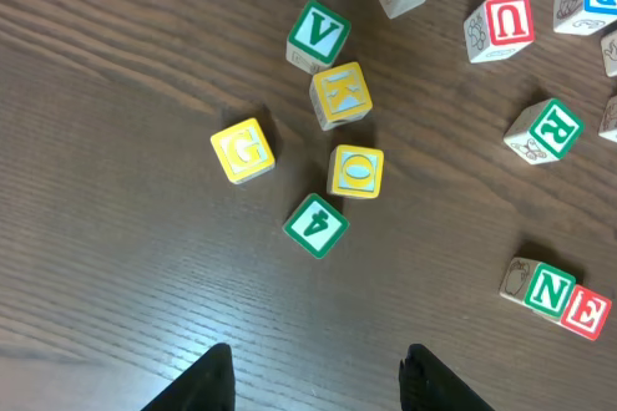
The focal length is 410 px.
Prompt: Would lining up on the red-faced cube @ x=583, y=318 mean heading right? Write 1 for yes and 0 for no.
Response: 1

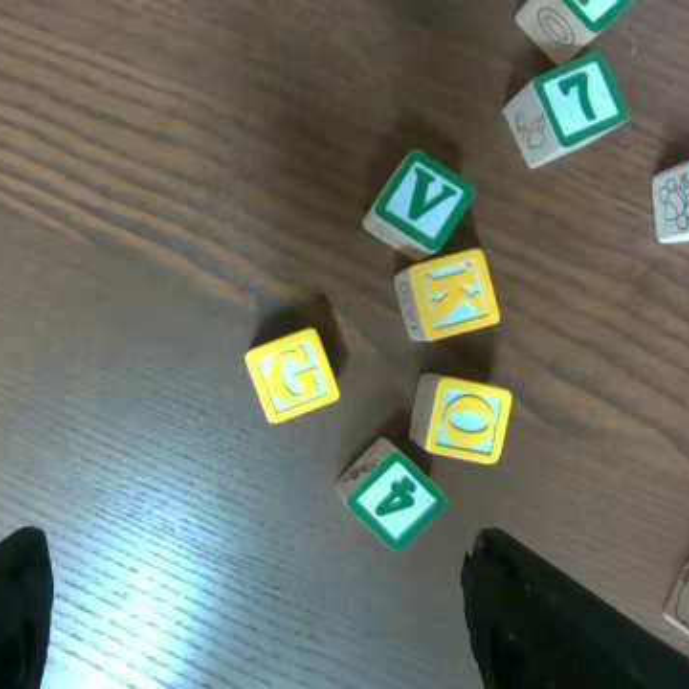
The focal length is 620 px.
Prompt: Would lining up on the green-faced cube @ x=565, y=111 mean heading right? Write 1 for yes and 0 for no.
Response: 1

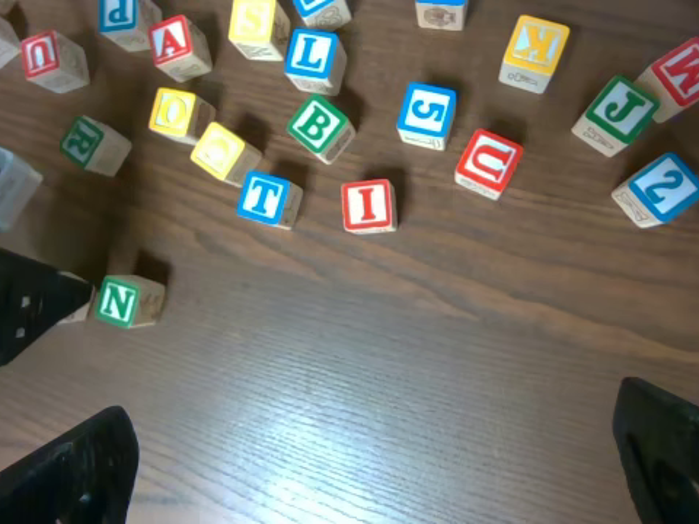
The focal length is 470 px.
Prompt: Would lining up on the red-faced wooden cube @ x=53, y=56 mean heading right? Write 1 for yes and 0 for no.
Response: 0

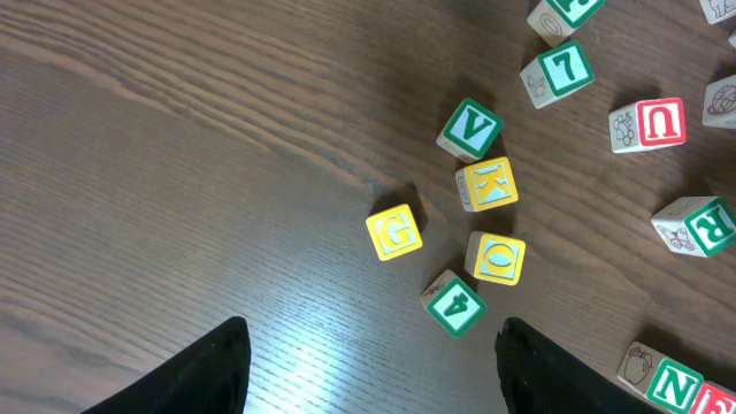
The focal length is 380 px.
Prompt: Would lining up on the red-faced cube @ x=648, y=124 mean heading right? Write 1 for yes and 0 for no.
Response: 1

